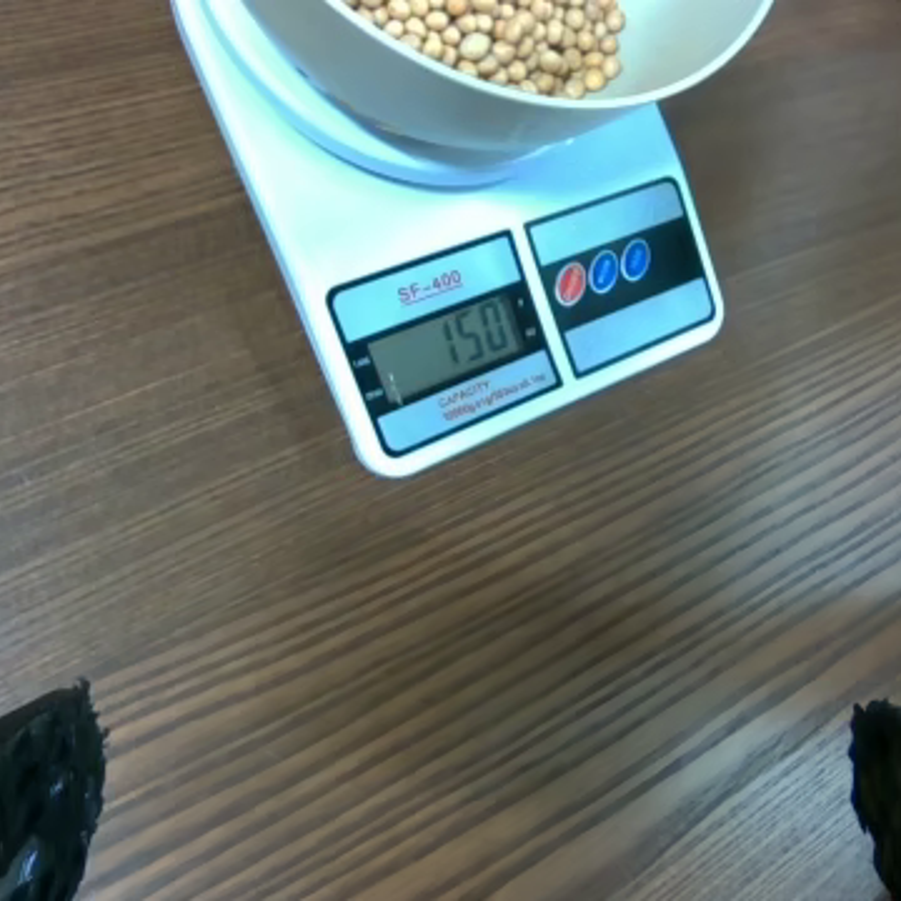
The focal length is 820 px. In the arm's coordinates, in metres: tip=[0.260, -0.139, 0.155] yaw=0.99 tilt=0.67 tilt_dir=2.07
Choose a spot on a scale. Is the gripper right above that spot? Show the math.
Scale: at (276, 186)
Spot straight below the gripper: (302, 625)
Gap right in the image ≈ -0.016 m
Gap up in the image ≈ 0.130 m
Image right, in the arm's axes = (cos(yaw), sin(yaw)) = (cos(0.99), sin(0.99)) = (0.549, 0.836)
Image up, in the arm's axes = (-sin(yaw), cos(yaw)) = (-0.836, 0.549)
Move = gap right × image right + gap up × image up = -0.016 × (0.549, 0.836) + 0.130 × (-0.836, 0.549) = (-0.117, 0.058) m
New position = tip + move = (0.260, -0.139) + (-0.117, 0.058) = (0.143, -0.081) m
Length of the move = √((-0.117)² + 0.058²) = 0.131 m
Lined up (within 0.02 m)? 0.131 ≥ 0.02, so no
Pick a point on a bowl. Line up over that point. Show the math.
Bowl: at (371, 91)
Spot straight below the gripper: (302, 625)
Gap right in the image ≈ 0.002 m
Gap up in the image ≈ 0.135 m
Image right, in the arm's axes = (cos(yaw), sin(yaw)) = (cos(0.99), sin(0.99)) = (0.549, 0.836)
Image up, in the arm's axes = (-sin(yaw), cos(yaw)) = (-0.836, 0.549)
Move = gap right × image right + gap up × image up = 0.002 × (0.549, 0.836) + 0.135 × (-0.836, 0.549) = (-0.112, 0.076) m
New position = tip + move = (0.260, -0.139) + (-0.112, 0.076) = (0.148, -0.063) m
Length of the move = √((-0.112)² + 0.076²) = 0.135 m
Already lined up (within 0.02 m)? 0.135 ≥ 0.02, so no
